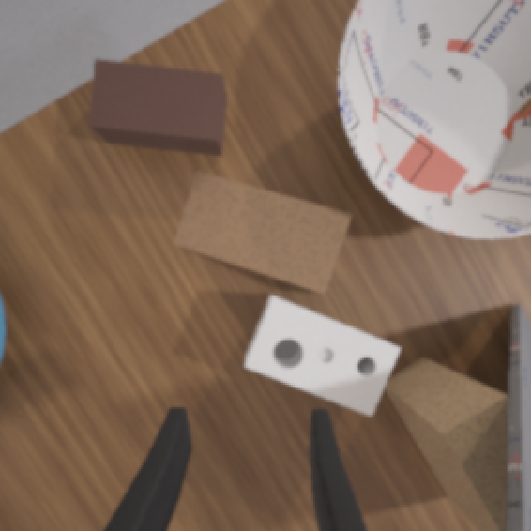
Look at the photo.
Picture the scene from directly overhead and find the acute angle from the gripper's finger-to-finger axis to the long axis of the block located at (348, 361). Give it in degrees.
around 21 deg
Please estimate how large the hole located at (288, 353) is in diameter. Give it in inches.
around 0.7 inches
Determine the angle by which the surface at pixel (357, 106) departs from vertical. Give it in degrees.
around 35 deg
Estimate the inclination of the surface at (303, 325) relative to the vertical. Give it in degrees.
around 90 deg
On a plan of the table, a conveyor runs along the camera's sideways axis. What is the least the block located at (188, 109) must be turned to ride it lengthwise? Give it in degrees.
around 5 deg
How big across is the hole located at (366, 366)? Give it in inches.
around 0.4 inches
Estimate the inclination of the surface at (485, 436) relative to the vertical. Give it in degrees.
around 90 deg
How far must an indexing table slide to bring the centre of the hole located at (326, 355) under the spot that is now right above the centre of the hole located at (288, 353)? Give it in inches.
around 0.8 inches
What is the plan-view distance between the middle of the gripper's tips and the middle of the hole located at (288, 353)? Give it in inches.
around 0.9 inches
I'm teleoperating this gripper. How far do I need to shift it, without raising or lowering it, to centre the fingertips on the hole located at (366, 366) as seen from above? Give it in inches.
around 2.4 inches
